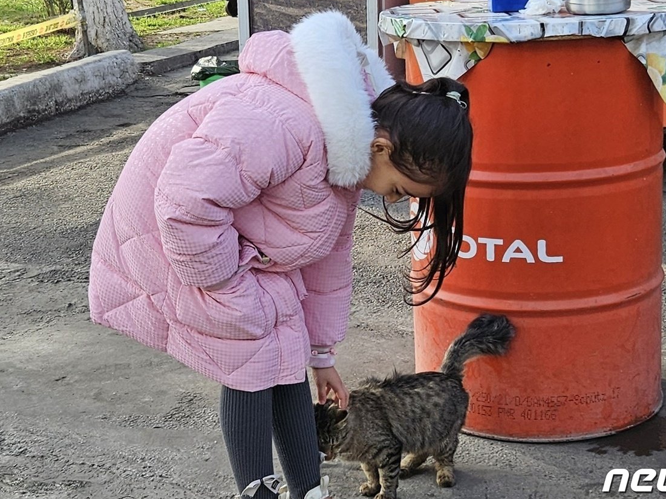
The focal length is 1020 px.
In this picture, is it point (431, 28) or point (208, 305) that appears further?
point (431, 28)

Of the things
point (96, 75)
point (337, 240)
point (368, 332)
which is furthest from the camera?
point (96, 75)

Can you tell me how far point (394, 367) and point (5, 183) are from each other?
3.37m

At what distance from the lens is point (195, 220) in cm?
206

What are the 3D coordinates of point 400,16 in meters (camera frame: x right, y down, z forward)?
(0.18, -0.64, 2.78)

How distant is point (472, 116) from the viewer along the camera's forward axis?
106 inches

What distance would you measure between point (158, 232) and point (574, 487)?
1.31 meters

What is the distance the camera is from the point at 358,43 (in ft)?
7.40

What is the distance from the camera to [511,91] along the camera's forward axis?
2620mm

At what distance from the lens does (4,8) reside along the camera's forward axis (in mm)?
13052

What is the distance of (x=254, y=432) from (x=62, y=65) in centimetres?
712

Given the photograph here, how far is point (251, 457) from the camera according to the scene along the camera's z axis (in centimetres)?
239

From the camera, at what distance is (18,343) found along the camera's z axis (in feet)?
12.7

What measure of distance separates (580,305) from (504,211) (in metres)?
0.34

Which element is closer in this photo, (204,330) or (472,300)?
(204,330)

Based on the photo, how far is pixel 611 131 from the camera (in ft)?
8.71

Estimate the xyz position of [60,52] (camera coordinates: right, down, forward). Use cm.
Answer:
(-269, -195, 1014)

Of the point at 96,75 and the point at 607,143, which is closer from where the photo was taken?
the point at 607,143

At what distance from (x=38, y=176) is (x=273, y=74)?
4313 millimetres

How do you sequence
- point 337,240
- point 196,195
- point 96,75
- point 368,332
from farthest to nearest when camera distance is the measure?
point 96,75 > point 368,332 > point 337,240 > point 196,195

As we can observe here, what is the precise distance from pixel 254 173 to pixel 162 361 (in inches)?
68.0

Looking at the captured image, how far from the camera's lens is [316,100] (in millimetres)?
2140

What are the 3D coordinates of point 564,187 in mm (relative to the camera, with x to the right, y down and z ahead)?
(608, -163, 2670)
